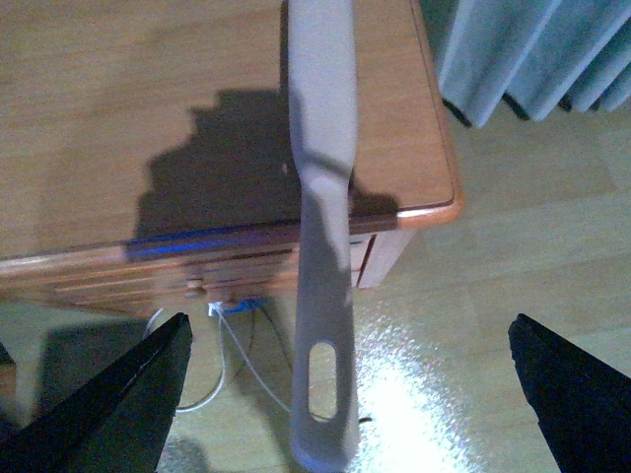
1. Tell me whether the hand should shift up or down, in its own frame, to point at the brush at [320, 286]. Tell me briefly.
Shift down.
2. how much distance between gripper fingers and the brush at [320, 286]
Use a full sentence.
The gap between the jaw tips and the brush at [320, 286] is about 7.1 cm.
